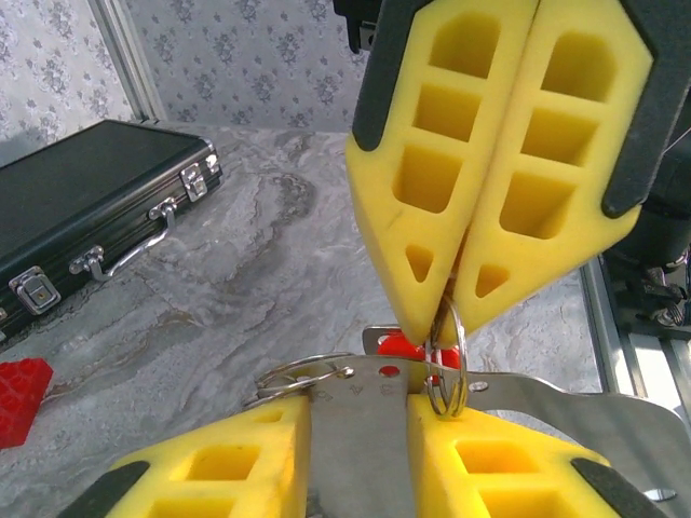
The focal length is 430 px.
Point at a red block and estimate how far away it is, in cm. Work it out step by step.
Pixel: (25, 378)
Endpoints: (26, 359), (26, 437)
Apparent span = 437 − 359 = 78 px
True span ≈ 5.7 cm
Distance from the camera = focal length × true span ÷ apparent span = 430 × 5.7 ÷ 78 = 31.4 cm
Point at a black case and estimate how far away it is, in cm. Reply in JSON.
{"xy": [94, 199], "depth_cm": 41.7}
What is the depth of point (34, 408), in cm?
31.6
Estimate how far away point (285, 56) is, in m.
0.69
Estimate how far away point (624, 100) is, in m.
0.07
